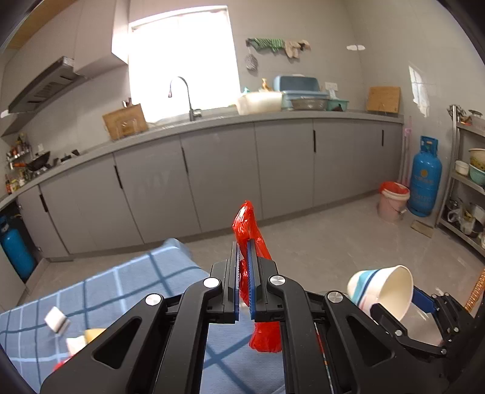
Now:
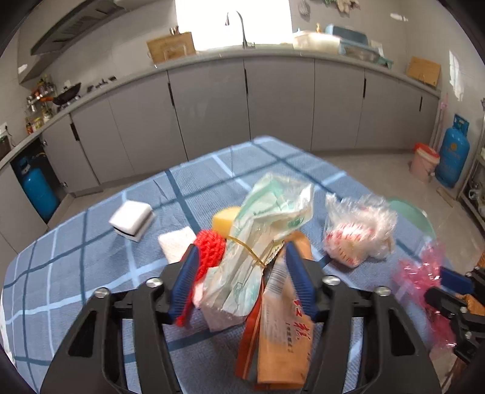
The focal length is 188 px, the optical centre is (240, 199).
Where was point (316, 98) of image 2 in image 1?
[260, 165]
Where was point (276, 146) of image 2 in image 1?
[168, 258]
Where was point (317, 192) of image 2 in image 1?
hidden
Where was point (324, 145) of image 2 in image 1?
[277, 211]
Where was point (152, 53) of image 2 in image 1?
[108, 127]
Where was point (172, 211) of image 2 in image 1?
[79, 320]
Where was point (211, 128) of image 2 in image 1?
[158, 209]
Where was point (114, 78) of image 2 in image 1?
[76, 151]
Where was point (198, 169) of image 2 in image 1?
[101, 284]
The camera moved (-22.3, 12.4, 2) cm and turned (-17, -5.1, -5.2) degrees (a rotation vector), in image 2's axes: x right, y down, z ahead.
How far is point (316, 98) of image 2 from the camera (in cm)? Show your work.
Match in image 1: (260, 165)
Lens distortion: too large to triangulate
Depth ≈ 98.0 cm
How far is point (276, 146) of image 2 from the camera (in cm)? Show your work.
Match in image 1: (168, 258)
Lens distortion: too large to triangulate
Depth ≈ 42.0 cm
